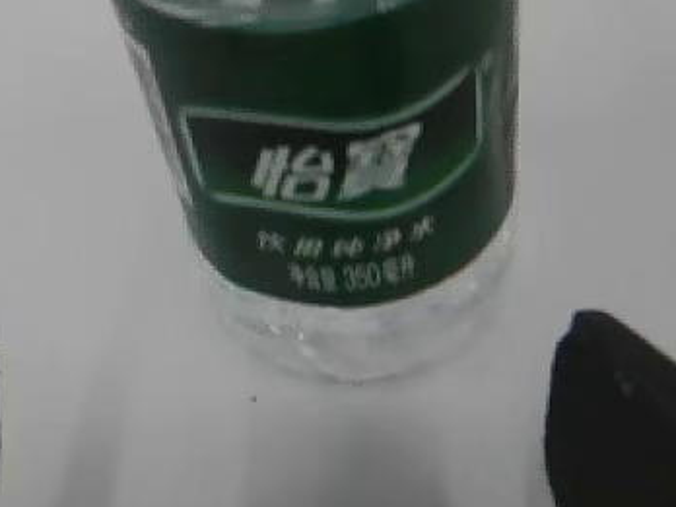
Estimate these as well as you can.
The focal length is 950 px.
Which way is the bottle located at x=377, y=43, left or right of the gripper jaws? right
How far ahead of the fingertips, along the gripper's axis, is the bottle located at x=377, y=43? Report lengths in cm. 0.6
